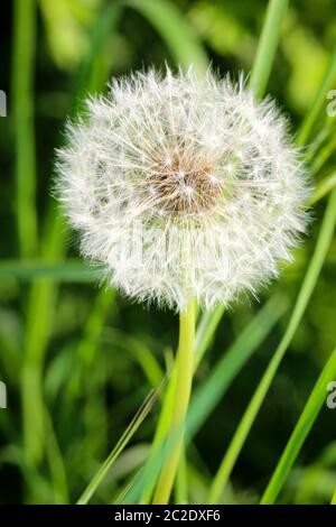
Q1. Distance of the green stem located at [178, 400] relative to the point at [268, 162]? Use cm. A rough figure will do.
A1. 5 cm

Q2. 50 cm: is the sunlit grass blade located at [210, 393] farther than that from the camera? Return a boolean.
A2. False

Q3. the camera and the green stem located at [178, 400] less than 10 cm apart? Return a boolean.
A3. False

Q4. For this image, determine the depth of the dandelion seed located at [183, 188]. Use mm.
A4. 212 mm

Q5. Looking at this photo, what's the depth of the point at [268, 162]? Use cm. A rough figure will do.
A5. 23 cm

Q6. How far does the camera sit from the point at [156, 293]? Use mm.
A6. 214 mm

